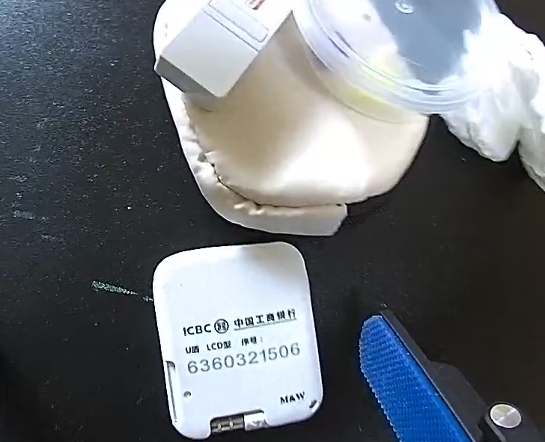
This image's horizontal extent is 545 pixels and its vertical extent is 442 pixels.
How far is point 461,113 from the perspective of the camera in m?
0.133

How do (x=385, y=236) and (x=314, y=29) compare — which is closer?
(x=314, y=29)

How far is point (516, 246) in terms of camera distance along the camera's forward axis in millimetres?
149

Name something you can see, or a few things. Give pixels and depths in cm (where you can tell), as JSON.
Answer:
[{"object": "small grey-white box", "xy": [231, 31], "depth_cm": 10.7}, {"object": "cream pouch", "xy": [291, 158], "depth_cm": 11.3}, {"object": "clear plastic lid", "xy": [400, 20]}, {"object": "white ICBC bank token", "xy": [235, 353], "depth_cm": 10.9}]

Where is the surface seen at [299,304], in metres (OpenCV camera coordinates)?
(0.007, 0.021, 0.116)

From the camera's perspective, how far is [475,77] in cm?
10.8

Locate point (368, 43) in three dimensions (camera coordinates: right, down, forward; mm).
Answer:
(25, -42, 105)

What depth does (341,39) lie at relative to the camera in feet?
0.338

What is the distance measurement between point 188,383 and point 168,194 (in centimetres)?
5.0

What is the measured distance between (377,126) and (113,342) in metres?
0.090

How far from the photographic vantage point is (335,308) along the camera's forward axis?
127 mm

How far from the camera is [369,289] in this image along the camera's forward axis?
131mm

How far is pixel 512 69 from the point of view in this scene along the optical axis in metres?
0.117

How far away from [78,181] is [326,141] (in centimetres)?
6.6

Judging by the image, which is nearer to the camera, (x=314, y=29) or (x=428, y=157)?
(x=314, y=29)

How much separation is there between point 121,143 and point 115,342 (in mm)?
54

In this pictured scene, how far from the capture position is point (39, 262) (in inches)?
4.26

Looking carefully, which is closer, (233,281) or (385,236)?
(233,281)
